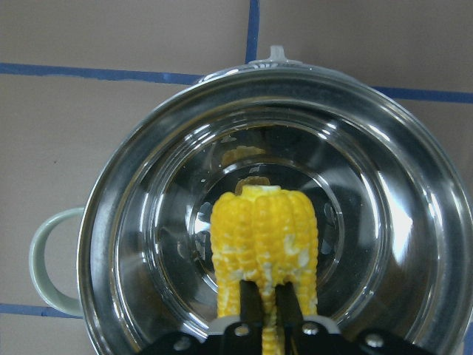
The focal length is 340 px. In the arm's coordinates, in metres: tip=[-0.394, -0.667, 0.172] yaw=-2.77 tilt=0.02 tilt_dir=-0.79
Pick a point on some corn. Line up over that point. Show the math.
Corn: at (263, 228)
Where the gripper would land: (265, 301)
Error right in the image ≈ -0.002 m
Error up in the image ≈ 0.037 m
Image right, in the arm's axes = (cos(yaw), sin(yaw)) = (cos(-2.77), sin(-2.77)) = (-0.932, -0.363)
Image up, in the arm's axes = (-sin(yaw), cos(yaw)) = (0.363, -0.932)
Move = error right * image right + error up * image up = -0.002 * (-0.932, -0.363) + 0.037 * (0.363, -0.932) = (0.015, -0.034) m
Goal = tip + move = (-0.394, -0.667) + (0.015, -0.034) = (-0.379, -0.701) m
Length of the move = sqrt(0.015^2 + (-0.034)^2) = 0.037 m
Lined up to begin with (within 0.02 m)? 0.037 >= 0.02, so no
